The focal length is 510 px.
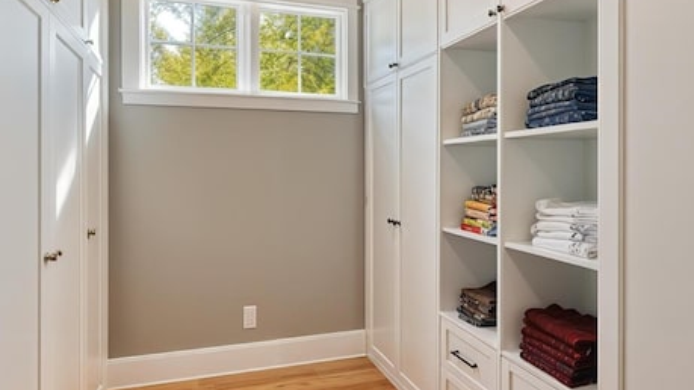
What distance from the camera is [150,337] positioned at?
304 cm

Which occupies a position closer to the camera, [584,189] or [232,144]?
[584,189]

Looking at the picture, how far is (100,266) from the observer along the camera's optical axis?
2754 mm

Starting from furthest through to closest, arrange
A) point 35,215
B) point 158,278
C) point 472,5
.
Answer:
1. point 158,278
2. point 472,5
3. point 35,215

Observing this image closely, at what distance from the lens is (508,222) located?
1.84 metres

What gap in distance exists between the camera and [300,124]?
10.6 ft

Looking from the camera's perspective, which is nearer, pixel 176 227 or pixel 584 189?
pixel 584 189

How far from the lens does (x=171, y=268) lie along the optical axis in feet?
10.0

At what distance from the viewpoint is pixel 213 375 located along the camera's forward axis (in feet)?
10.2

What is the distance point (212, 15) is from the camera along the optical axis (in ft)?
10.3

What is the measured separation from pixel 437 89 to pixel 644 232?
4.10 ft

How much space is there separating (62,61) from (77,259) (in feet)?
2.72

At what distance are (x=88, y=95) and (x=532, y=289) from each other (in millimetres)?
2128

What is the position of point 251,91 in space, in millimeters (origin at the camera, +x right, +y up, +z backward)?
(-585, 646, -3172)

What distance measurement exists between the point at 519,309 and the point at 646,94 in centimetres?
96

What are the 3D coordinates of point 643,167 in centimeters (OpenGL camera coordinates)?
(75, 7, -123)

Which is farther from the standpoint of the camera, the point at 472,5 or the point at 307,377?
the point at 307,377

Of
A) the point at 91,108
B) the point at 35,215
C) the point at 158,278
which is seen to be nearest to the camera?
the point at 35,215

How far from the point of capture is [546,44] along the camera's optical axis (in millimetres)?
1852

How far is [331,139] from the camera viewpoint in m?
3.28

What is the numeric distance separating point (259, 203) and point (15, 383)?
1.74 metres

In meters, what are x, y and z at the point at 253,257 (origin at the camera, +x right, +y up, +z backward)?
(-0.57, -0.38, -3.18)

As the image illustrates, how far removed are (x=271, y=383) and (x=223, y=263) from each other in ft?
2.47
